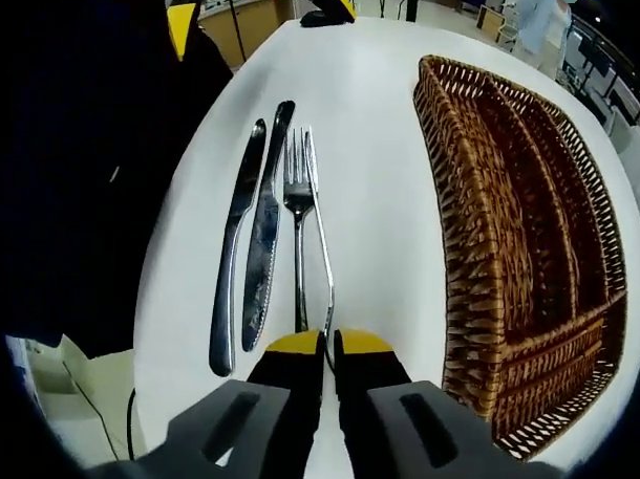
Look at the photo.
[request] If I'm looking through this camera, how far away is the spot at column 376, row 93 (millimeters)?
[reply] About 198 mm.
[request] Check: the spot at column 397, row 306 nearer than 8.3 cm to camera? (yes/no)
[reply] No.
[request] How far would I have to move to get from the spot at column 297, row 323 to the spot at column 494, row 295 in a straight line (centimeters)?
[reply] About 11.4 cm.
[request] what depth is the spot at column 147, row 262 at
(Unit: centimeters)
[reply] About 15.8 cm.
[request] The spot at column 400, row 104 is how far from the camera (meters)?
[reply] About 0.190 m.
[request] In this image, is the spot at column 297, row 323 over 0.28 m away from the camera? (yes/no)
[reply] No.
